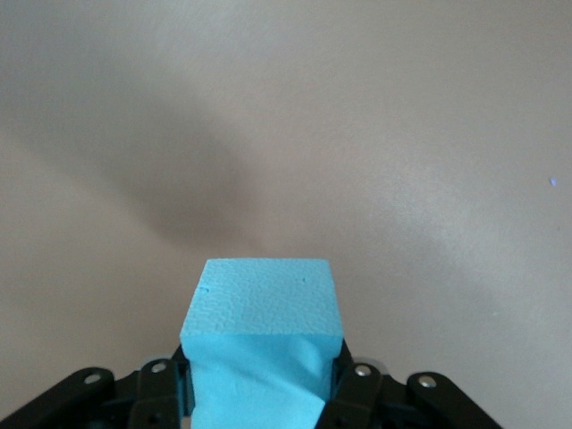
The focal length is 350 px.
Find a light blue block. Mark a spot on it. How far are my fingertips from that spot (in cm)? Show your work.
Where the fingertips would meet: at (267, 349), depth ≈ 16.4 cm
Light blue block: at (263, 334), depth ≈ 11.9 cm
Forward = object depth - fingertip depth = 11.9 - 16.4 = -4.5 cm
Right of the fingertips ≈ 0.2 cm
Down from the fingertips ≈ -2.2 cm
Total distance = √(forward² + right² + down²) = √((-4.5)² + 0.2² + (-2.2)²) = 5.0 cm
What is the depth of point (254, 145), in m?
0.252
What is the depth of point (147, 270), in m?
0.282
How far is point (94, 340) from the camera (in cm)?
30.2
